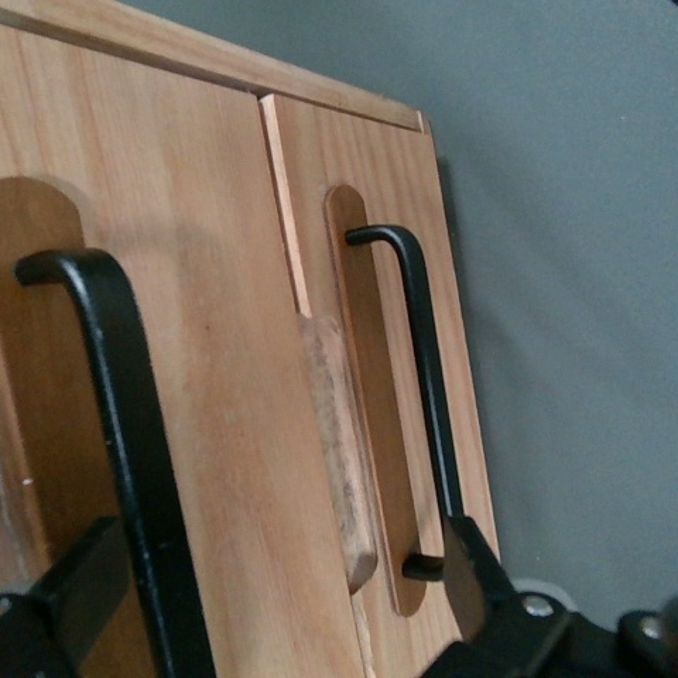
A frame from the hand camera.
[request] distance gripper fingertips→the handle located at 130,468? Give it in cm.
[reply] Approximately 5.7 cm.
